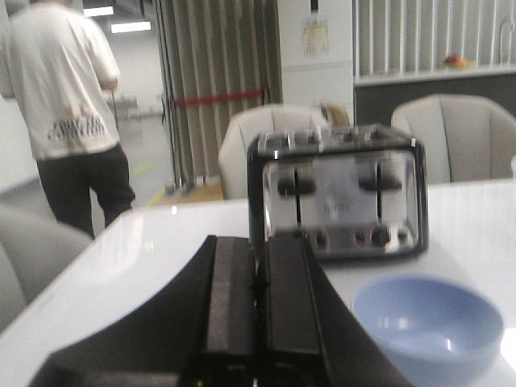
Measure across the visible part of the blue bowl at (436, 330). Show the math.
True span ≈ 13.0 cm
Opposite edges: (385, 277), (481, 373)
Apparent span = √((481 − 385)² + (373 − 277)²) = 136 px
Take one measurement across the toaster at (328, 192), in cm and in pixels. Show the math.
True span ≈ 24.8 cm
Opposite edges: (248, 196), (425, 188)
Apparent span = √((425 − 248)² + (196 − 188)²) = 177 px
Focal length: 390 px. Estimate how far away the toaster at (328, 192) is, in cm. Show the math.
Depth = focal length × true span / apparent span = 390 × 24.8 / 177 = 54.6 cm
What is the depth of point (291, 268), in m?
0.099
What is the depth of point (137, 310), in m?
0.076
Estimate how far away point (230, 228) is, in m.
0.775
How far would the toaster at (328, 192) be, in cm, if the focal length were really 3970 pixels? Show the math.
Depth = focal length × true span / apparent span = 3970 × 24.8 / 177 = 556.2 cm
